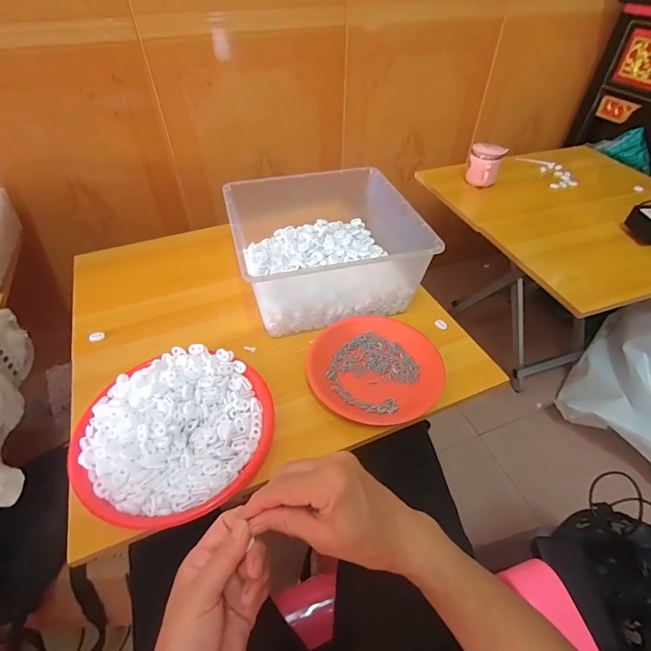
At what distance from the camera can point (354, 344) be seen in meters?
0.606

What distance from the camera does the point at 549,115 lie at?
117.7cm

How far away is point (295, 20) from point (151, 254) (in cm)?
56.5

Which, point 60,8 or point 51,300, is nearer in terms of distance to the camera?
point 60,8

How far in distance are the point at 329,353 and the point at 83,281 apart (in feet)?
1.488

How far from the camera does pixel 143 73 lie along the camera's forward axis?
760 mm

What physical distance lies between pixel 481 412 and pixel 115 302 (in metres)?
0.942

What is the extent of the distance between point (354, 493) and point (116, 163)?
0.902 metres

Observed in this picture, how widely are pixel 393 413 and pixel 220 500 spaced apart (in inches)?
9.48

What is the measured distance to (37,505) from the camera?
1.991 ft

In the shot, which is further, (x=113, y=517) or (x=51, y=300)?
(x=51, y=300)

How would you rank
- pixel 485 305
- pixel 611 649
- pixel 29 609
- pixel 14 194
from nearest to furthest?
pixel 611 649, pixel 29 609, pixel 14 194, pixel 485 305

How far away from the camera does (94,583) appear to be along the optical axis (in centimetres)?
62.1

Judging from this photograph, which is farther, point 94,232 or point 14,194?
point 94,232

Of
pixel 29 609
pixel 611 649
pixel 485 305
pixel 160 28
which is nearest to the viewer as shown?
pixel 611 649

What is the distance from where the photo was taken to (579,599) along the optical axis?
52.3cm

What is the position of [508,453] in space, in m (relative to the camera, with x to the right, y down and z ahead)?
(0.501, 0.350, 1.047)

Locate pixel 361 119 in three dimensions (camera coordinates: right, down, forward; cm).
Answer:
(9.3, -53.5, 99.4)

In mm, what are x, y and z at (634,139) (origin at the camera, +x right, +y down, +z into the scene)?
(850, -513, 1053)

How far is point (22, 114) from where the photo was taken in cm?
73.3

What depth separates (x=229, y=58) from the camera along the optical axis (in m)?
0.808

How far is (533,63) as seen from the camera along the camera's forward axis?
3.545ft

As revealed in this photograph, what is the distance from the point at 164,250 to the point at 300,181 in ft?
1.039
